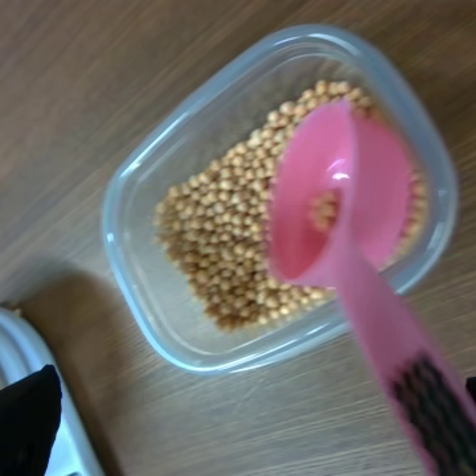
My fingers vs the bowl @ x=308, y=53: how far apart, left to right?
0.016 m right
My fingers vs the pink plastic scoop: how far apart, left to right?
0.034 m right
The pink plastic scoop — how far ahead of the fingertips along the approach axis?
~0.121 m
